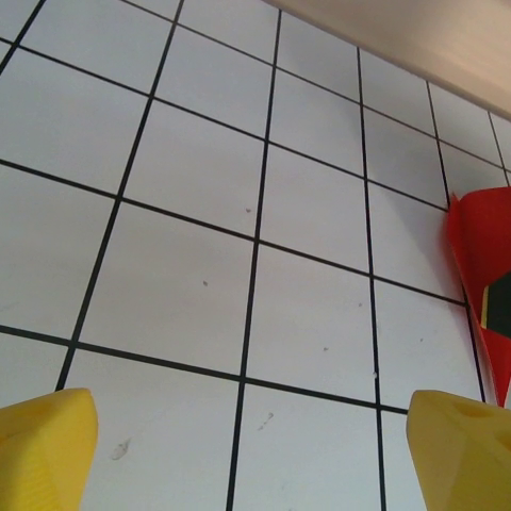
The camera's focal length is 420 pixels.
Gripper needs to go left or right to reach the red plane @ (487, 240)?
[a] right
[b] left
[a] right
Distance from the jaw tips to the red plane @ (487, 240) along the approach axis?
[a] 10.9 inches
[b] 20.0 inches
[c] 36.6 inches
[a] 10.9 inches
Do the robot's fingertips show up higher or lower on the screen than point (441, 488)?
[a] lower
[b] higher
[b] higher
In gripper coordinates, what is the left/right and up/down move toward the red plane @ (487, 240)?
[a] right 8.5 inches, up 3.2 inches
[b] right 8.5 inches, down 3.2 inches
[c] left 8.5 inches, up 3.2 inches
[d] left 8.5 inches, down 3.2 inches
[b] right 8.5 inches, down 3.2 inches
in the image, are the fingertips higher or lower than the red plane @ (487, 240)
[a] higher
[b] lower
[b] lower
